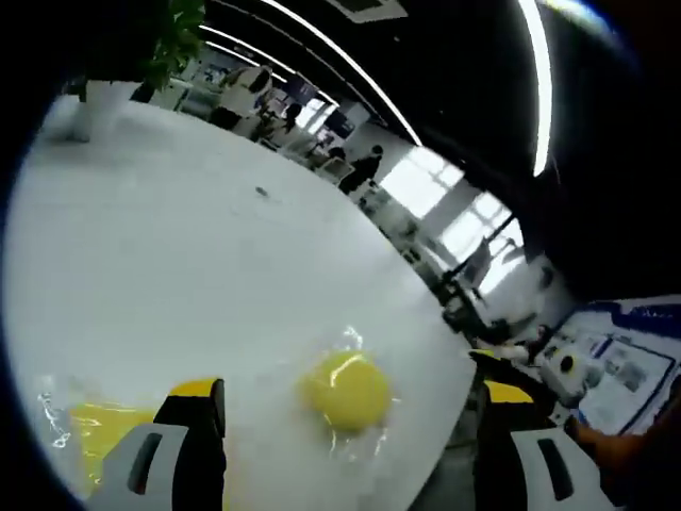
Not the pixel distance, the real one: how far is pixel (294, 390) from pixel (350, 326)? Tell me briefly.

The segment joining pixel (294, 390) and pixel (350, 326) has a length of 0.155m.

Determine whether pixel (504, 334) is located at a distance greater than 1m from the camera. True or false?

true

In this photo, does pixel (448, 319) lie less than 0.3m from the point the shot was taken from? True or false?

false

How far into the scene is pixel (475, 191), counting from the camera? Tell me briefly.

Relative to the camera, pixel (475, 191) sits at a depth of 4.009m.

